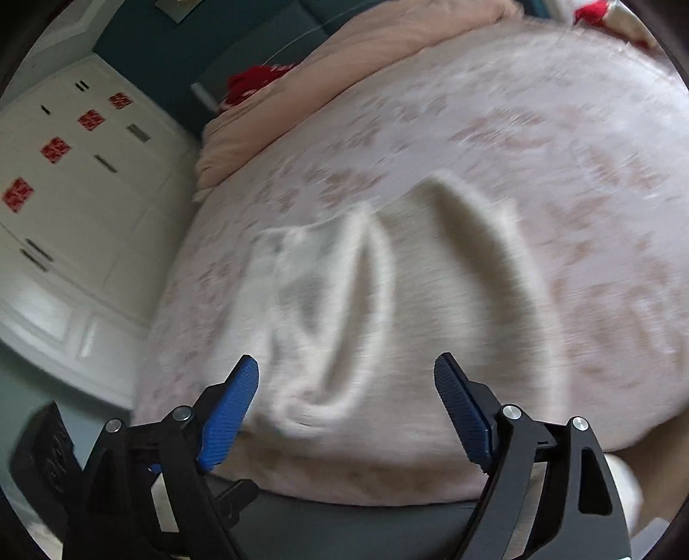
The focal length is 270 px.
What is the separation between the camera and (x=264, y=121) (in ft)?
2.752

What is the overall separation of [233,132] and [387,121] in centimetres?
76.7

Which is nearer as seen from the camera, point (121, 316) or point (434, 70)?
point (434, 70)

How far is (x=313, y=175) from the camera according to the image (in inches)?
19.63

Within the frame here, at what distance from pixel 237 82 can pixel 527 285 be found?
5.090ft

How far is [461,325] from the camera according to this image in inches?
7.47

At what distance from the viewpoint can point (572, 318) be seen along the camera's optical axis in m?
0.143

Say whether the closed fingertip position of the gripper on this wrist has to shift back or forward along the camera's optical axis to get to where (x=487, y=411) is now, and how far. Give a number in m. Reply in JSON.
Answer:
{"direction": "back", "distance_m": 0.058}

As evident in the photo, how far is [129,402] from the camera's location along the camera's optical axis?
2.935 feet

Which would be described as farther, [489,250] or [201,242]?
[201,242]

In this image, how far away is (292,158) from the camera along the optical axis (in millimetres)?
643

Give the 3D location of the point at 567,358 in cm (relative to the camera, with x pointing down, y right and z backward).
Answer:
(4.7, 15.5, -13.5)

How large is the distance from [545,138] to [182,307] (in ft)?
2.541

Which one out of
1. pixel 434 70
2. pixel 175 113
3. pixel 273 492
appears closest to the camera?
pixel 273 492

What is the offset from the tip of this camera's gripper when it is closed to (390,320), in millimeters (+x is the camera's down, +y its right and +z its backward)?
(-11, 36, -95)

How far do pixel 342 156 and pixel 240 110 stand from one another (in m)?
0.962

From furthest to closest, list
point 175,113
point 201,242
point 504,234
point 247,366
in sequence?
point 175,113 → point 201,242 → point 504,234 → point 247,366

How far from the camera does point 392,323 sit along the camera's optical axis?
22.2cm

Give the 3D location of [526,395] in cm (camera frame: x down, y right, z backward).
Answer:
(6.7, 11.6, -13.4)

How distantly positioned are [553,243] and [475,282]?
84mm

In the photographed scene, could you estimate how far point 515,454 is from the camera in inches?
2.02

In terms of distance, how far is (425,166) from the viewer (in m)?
0.323

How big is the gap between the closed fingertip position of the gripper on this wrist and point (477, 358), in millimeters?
102

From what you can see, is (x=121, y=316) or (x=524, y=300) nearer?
(x=524, y=300)

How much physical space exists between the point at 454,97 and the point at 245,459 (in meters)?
0.671

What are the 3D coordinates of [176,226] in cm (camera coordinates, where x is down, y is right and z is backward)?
(-42.5, -112.0, -148.6)

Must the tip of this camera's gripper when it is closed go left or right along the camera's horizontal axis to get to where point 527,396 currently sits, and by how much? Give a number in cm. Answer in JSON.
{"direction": "right", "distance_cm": 11.5}
